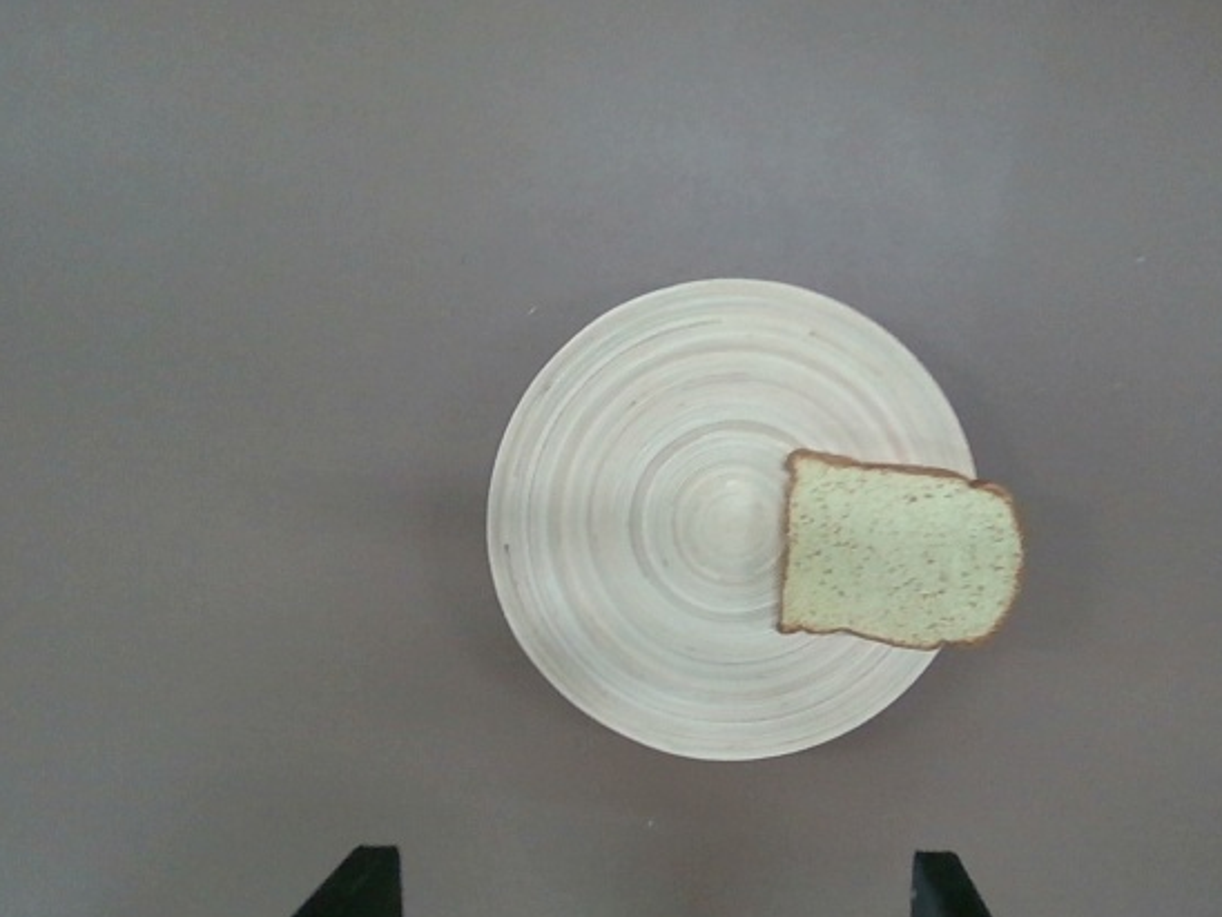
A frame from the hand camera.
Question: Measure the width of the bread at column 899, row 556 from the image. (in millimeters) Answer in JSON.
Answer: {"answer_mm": 141}

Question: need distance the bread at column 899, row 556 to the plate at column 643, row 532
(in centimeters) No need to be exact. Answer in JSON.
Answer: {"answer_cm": 16}

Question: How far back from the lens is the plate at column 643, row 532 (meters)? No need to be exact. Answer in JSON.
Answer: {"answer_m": 0.55}

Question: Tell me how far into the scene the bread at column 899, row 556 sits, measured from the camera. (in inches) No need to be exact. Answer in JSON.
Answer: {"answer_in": 20}

